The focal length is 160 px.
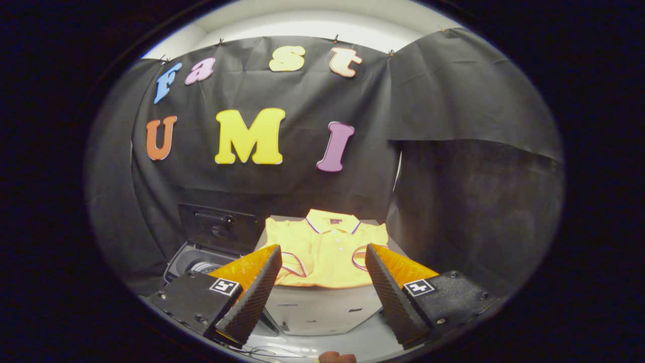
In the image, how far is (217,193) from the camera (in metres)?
0.73

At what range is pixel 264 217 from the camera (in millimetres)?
841

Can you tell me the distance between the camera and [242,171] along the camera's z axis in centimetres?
72.8

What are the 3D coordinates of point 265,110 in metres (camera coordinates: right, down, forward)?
(-0.293, -0.400, 0.661)

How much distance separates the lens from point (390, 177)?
821 millimetres

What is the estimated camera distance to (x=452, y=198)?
1.533 feet

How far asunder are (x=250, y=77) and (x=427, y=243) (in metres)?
1.25

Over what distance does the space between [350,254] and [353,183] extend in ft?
1.83

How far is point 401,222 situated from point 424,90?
2.437 feet

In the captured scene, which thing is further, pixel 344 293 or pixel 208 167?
pixel 208 167

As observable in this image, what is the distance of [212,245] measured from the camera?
1.623 ft

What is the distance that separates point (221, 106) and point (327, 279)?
36.00 inches

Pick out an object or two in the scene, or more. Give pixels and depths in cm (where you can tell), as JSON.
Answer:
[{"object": "black cloth wall", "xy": [453, 201], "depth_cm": 46.1}, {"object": "yellow polo shirt", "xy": [324, 249], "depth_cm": 35.3}, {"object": "washing machine", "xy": [194, 259]}]

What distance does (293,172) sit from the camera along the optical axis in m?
0.79

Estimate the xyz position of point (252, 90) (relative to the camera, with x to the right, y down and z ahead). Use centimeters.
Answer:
(-37.3, -53.2, 61.2)

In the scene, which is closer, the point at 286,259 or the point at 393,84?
the point at 286,259

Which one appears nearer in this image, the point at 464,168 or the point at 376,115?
the point at 464,168

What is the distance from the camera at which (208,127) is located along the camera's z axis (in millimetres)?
616
